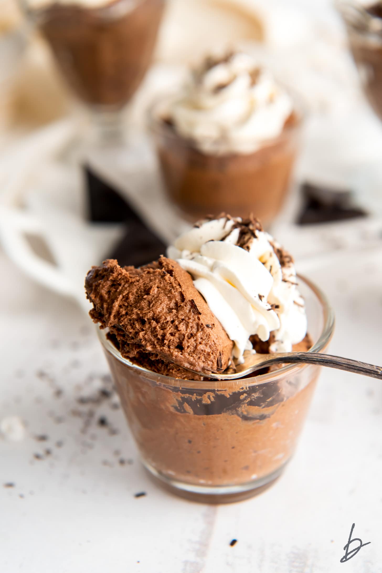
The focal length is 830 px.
Prompt: what is distance of the clear glass cup at (221, 419) to the camera
Answer in centimeters.
Response: 27.3

Prompt: Given the scoop of chocolate mousse and the dark chocolate chunk at (327, 205), return the one farther from the camera.
Response: dark chocolate chunk

Prompt: i need the depth for the whipped cream swirl at (244, 282)
Answer in centimeters.
Response: 28.1

Prompt: Camera-to-chocolate mousse dessert with whipped cream topping at (204, 339) range (centimeters)?
Response: 26.9

Prompt: In this picture, how far from the camera is the point at (185, 335) (centimeters)?
Response: 26.8

Prompt: I want the one farther from the camera, the point at (327, 91) or the point at (189, 182).
Response: point at (327, 91)

Prompt: What's the camera's distance to the point at (297, 115) (centimeters)?
Response: 47.1

Prompt: what is distance between the scoop of chocolate mousse at (158, 317) and the chocolate mousse dessert with whipped cream topping at (204, 339)
Answer in centimeters.
Response: 1.6

